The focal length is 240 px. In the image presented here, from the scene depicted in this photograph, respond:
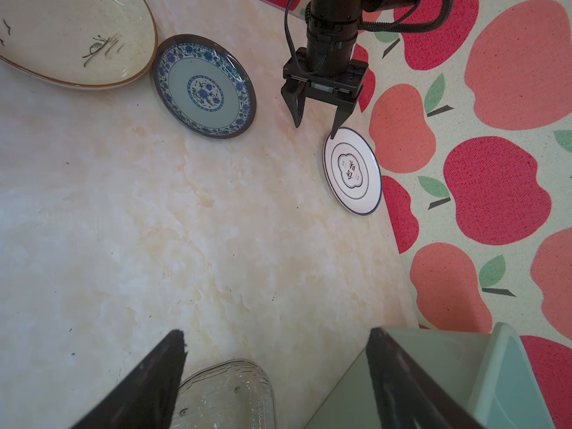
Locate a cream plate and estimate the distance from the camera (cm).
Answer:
[52, 40], 24.4 cm

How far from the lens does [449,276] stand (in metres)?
0.526

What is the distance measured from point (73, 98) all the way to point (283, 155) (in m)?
0.287

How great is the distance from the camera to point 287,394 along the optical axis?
33.9cm

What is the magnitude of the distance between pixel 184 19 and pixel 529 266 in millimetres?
685

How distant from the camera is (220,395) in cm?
28.6

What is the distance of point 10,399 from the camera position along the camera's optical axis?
0.192 m

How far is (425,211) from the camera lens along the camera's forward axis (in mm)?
542

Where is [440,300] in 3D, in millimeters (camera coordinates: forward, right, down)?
(546, 335, 174)

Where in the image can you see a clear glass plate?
(226,393)

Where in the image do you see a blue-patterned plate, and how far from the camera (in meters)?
[204, 87], 0.346 meters

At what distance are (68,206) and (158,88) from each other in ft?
0.545

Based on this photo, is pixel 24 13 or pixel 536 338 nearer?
pixel 24 13

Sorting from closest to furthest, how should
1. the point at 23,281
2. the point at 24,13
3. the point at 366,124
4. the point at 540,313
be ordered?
the point at 23,281, the point at 24,13, the point at 540,313, the point at 366,124

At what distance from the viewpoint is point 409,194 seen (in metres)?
0.560

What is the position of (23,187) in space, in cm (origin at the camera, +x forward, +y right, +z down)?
(21.6, -24.9, -2.4)

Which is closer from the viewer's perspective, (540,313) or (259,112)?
(259,112)

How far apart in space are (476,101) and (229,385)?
0.592 m

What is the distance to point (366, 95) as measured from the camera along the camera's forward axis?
602 millimetres

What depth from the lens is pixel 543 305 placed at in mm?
431
